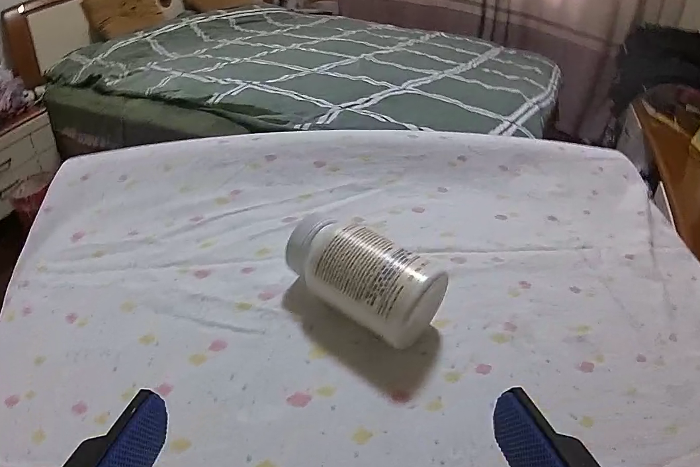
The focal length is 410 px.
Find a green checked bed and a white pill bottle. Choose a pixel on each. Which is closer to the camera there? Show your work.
Green checked bed: at (309, 65), depth ≈ 128.4 cm
White pill bottle: at (366, 279), depth ≈ 19.7 cm
Comparison: 19.7 < 128.4
Answer: white pill bottle
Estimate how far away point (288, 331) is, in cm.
22.5
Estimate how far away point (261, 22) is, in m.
2.04
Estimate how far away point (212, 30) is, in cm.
179.0
